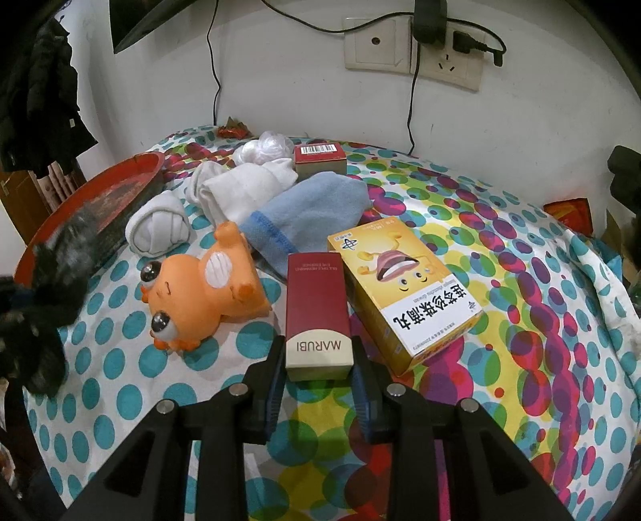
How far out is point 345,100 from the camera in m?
0.275

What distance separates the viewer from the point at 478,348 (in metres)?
0.121

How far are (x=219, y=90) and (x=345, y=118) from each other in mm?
264

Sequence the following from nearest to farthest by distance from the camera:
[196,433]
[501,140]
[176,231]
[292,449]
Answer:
[196,433], [292,449], [176,231], [501,140]

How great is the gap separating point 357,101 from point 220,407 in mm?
356

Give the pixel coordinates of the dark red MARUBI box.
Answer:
(316,309)

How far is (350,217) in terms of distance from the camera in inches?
6.55

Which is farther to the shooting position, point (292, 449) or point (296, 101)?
point (296, 101)

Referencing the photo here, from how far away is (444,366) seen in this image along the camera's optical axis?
0.385 feet

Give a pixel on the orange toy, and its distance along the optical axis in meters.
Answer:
(204, 289), 0.117 meters

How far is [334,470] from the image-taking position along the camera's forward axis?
0.089m

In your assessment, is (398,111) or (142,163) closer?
(398,111)

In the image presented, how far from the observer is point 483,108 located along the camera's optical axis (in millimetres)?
187

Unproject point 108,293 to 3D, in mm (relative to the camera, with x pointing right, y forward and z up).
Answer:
(-189, 165, -15)

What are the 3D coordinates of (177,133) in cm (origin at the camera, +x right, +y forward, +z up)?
(-29.5, 39.7, 30.5)

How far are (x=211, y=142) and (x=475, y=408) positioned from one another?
50.3 centimetres

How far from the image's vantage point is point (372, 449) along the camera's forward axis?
94 mm

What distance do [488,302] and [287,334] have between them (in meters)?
0.137

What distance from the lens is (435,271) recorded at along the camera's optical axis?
12.3cm
